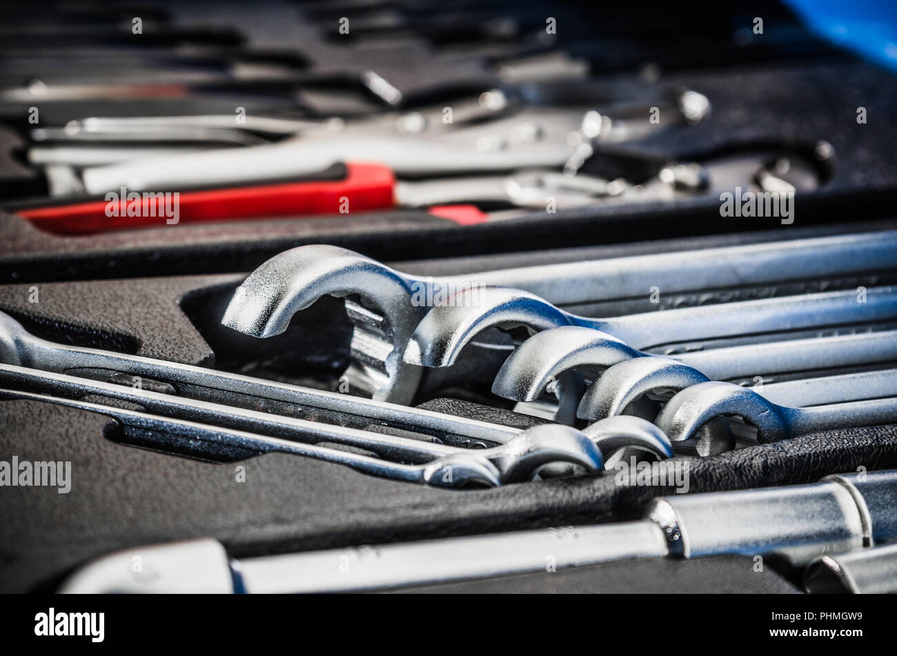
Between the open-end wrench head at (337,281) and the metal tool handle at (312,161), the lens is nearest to the open-end wrench head.
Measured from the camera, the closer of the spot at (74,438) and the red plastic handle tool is the spot at (74,438).
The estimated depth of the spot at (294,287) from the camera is 32.8 cm.
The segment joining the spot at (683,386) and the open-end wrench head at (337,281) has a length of 8.5 cm.
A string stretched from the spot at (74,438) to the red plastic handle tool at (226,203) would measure 12.9 cm.
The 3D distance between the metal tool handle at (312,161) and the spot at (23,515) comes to 19.5 cm.
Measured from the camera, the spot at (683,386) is 34.0 cm away.
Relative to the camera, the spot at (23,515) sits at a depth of 29.4 cm.
